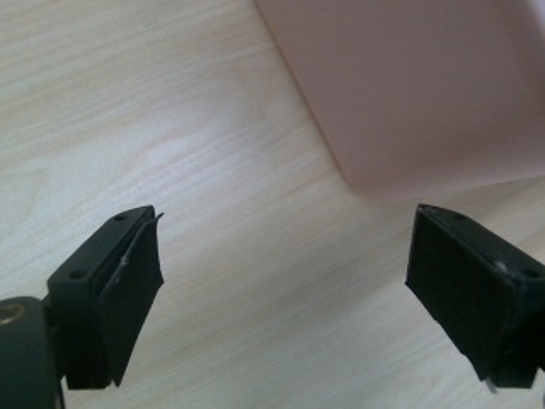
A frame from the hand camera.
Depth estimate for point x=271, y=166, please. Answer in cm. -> 19.3 cm
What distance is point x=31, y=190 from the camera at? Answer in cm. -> 16.8 cm
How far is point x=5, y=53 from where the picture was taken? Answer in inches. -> 6.7 in
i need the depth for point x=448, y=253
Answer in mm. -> 87 mm
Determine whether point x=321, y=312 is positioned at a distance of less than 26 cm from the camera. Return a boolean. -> true
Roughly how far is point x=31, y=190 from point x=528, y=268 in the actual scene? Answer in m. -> 0.190 m
